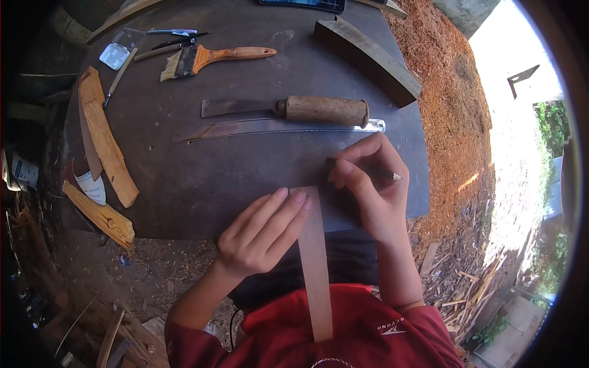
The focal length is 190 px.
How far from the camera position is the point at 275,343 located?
22.1cm

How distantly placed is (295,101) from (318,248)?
182 mm

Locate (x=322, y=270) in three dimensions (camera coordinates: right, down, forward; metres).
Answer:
(0.043, 0.115, 0.232)

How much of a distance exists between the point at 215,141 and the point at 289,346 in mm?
323

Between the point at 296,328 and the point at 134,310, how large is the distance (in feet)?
5.722

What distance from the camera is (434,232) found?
3.527ft

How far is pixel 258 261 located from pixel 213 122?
0.181m

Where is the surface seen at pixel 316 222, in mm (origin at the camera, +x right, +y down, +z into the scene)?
(32, 46, 230)

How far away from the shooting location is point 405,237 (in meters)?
0.200

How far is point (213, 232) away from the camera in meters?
0.228

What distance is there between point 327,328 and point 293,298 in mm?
105

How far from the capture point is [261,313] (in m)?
0.324

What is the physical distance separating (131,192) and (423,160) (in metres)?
0.452

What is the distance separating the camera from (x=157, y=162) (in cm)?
21.2

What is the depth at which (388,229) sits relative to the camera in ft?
0.606

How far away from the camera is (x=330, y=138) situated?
0.790 ft

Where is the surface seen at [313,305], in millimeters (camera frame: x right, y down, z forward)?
(33, 174, 231)

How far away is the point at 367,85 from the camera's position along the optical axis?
0.249 meters
